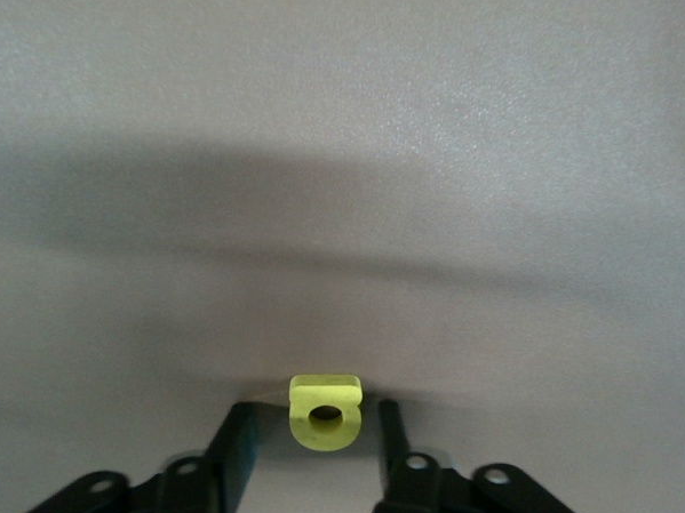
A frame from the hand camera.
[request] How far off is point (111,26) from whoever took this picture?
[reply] Along the camera's viewing axis, point (111,26) is 12.3 centimetres out.
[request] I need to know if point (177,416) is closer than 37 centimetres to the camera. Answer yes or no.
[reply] Yes
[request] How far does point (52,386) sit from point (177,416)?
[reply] Point (52,386) lies at a distance from point (177,416) of about 4.2 centimetres.
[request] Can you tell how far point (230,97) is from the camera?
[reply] The depth of point (230,97) is 12.9 centimetres.
